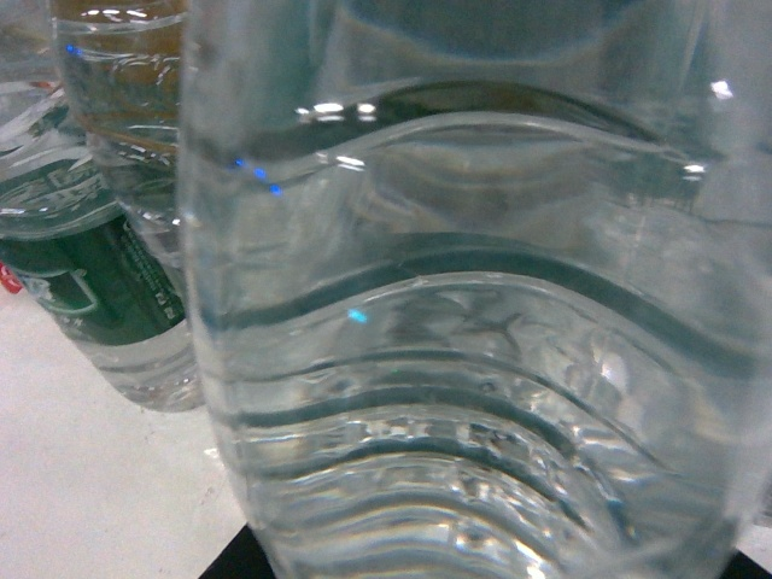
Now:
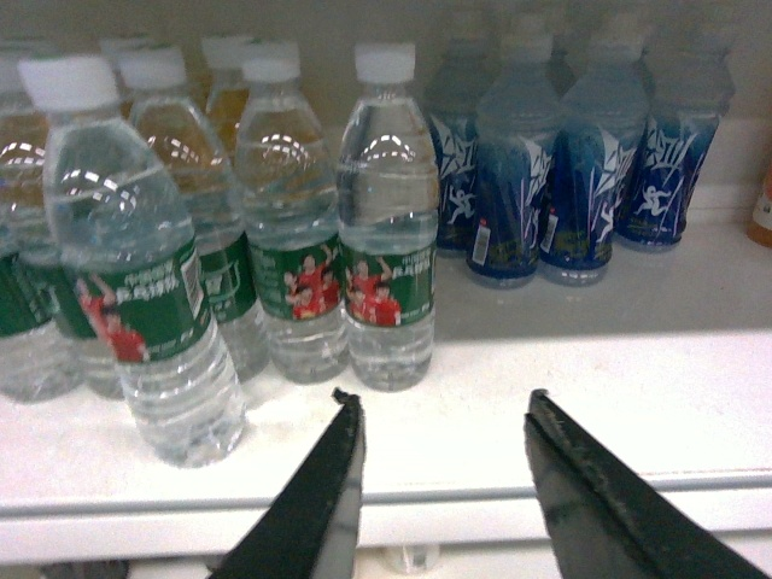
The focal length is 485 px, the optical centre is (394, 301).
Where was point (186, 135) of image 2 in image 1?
out of view
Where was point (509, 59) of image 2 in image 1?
out of view
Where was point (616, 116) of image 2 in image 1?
out of view
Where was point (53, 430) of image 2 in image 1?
[195, 482]
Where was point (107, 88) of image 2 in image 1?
out of view
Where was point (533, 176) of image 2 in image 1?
out of view
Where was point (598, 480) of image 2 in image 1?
on the gripper
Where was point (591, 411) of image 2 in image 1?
out of view
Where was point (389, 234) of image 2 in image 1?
out of view
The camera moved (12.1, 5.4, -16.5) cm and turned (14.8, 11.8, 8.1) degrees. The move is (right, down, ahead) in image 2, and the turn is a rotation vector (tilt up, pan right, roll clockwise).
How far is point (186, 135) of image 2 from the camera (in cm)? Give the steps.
In image 1: out of view, so can't triangulate
Depth ≈ 26.6 cm
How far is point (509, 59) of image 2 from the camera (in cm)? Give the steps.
In image 1: out of view, so can't triangulate
Depth ≈ 36.6 cm
